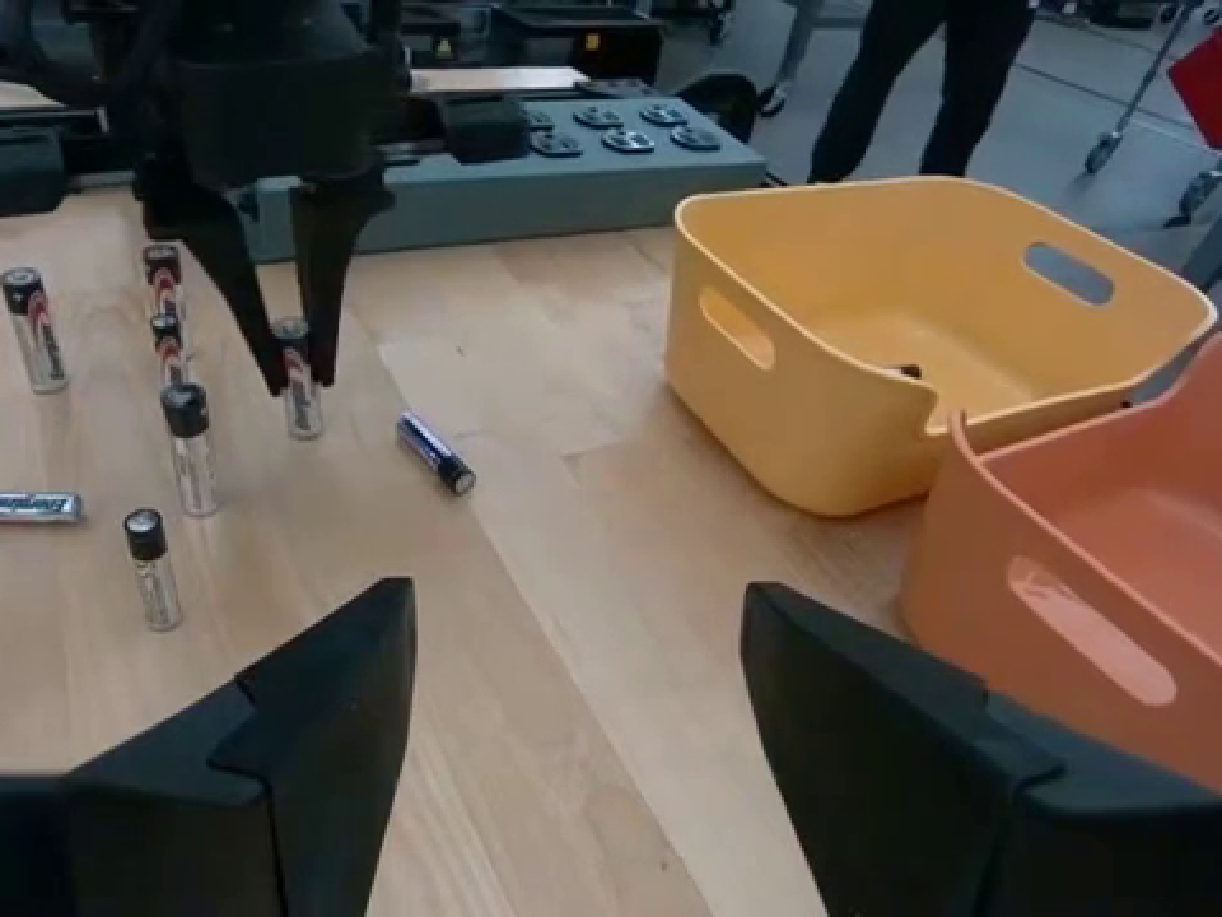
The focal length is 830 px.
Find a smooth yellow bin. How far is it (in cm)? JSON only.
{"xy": [843, 281], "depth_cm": 42.1}
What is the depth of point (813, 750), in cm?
8.6
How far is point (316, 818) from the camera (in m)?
0.07
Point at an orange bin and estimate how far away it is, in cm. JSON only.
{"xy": [1108, 584], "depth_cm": 20.0}
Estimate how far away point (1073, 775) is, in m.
0.06
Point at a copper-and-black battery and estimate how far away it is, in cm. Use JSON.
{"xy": [24, 281], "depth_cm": 29.9}
